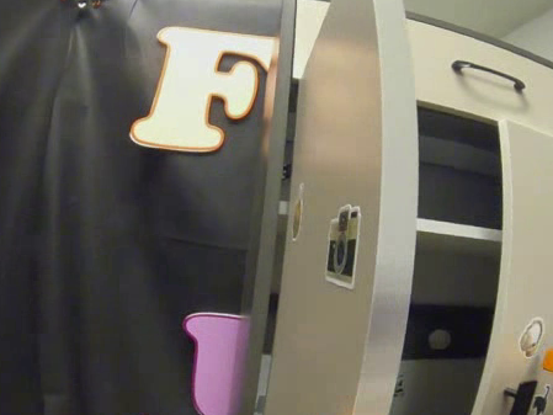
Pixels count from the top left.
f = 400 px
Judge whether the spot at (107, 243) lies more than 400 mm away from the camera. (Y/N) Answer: Y.
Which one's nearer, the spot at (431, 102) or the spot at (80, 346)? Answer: spot at (431, 102)
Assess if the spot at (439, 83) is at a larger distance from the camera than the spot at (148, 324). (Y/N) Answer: N.
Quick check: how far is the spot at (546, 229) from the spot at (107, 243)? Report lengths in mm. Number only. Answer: 705
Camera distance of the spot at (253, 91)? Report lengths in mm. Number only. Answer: 765
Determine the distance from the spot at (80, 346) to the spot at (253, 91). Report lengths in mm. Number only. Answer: 656
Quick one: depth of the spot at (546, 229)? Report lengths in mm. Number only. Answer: 424
